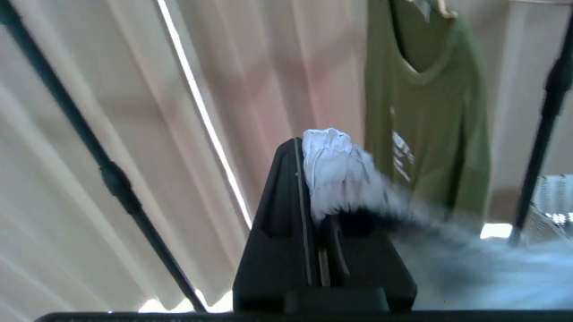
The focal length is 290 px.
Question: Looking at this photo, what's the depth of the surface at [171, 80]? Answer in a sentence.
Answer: The distance between the lens and the surface at [171, 80] is 62.6cm.

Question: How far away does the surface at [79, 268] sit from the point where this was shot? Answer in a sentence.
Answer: The picture puts the surface at [79, 268] at a depth of 89.4cm.

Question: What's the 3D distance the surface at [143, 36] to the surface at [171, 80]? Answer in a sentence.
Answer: The vector from the surface at [143, 36] to the surface at [171, 80] has a length of 9.7cm.

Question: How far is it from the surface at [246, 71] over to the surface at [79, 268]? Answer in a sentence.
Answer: The straight-line distance between the surface at [246, 71] and the surface at [79, 268] is 81.2cm.

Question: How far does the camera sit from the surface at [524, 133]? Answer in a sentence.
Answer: The surface at [524, 133] has a depth from the camera of 77.4cm.

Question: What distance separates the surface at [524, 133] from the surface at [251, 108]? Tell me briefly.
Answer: Straight-line distance, the surface at [524, 133] to the surface at [251, 108]: 73.3cm.

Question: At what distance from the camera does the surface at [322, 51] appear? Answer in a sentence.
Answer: Measured from the camera, the surface at [322, 51] is 63.4cm away.

